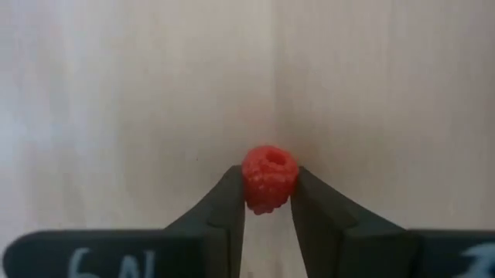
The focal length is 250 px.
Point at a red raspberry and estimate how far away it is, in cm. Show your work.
Location: (270, 179)
Edge pixels: (267, 145), (274, 208)
Size in the image = √((274 - 267)² + (208 - 145)²) = 63 px
Real size ≈ 2.4 cm
Distance = focal length · real size / size in the image = 250 · 2.4 / 63 = 9.5 cm
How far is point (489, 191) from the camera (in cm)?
11.1
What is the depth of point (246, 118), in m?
0.11
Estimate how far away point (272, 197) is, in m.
0.09
